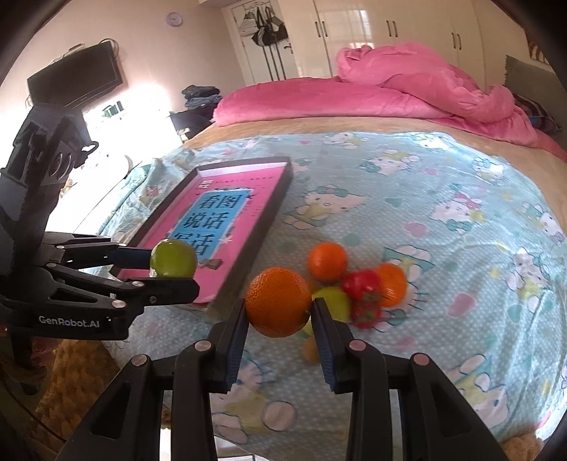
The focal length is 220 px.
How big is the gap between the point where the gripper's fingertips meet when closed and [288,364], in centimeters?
8.2

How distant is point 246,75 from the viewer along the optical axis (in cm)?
256.5

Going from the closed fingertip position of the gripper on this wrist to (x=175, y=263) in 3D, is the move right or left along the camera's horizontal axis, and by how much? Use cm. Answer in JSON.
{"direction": "left", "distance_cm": 7.8}

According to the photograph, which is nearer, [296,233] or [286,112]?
[296,233]

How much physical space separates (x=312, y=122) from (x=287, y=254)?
0.515 metres

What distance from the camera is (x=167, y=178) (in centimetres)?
51.8

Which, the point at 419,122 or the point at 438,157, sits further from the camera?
the point at 419,122

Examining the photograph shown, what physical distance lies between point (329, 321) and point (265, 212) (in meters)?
0.215

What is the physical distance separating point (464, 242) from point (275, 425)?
29.5 centimetres

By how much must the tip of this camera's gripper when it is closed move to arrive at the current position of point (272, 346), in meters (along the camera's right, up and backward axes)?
(-0.010, -0.056, -0.061)

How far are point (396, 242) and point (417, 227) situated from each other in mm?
44

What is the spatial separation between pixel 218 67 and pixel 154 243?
2.965 meters

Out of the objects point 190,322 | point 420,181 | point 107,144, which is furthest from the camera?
point 107,144

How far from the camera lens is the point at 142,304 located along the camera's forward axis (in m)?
0.104

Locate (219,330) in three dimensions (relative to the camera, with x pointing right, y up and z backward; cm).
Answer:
(-2.6, -3.5, -8.6)

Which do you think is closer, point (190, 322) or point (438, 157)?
point (190, 322)

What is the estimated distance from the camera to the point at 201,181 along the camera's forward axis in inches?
17.34

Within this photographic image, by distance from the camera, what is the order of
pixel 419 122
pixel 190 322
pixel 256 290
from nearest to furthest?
pixel 256 290 < pixel 190 322 < pixel 419 122

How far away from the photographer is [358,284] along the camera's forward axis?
0.175 metres

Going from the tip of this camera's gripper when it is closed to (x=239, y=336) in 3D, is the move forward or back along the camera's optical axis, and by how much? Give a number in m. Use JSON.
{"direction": "back", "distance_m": 0.041}

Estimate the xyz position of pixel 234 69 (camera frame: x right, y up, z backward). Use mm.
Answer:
(-683, 2628, -2341)

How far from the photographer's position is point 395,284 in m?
0.180

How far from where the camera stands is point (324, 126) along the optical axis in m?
0.534

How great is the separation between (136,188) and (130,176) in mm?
123

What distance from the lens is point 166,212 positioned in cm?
37.7

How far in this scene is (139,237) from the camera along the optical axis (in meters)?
0.323

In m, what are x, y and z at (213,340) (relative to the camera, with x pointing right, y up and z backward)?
(-0.028, -0.038, -0.080)
